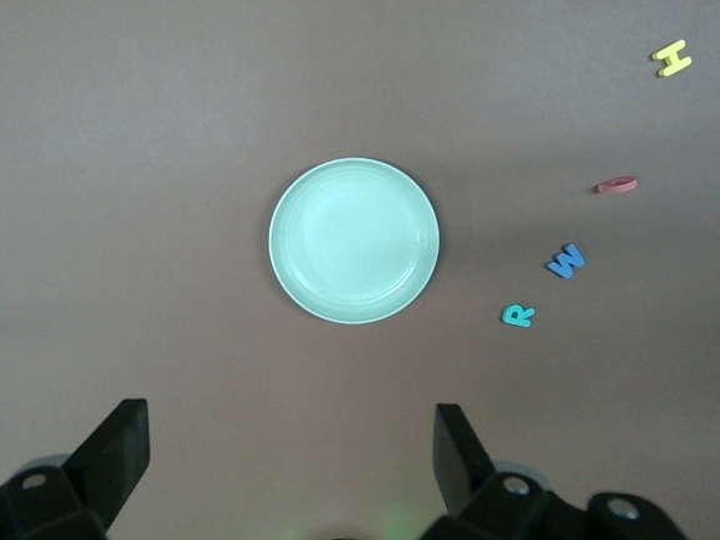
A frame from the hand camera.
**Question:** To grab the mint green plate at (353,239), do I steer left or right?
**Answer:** Right

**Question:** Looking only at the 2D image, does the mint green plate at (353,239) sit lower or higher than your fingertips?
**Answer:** Higher

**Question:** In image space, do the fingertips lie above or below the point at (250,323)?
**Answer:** Below

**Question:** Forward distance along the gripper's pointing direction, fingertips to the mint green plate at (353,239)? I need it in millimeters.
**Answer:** ~428 millimeters

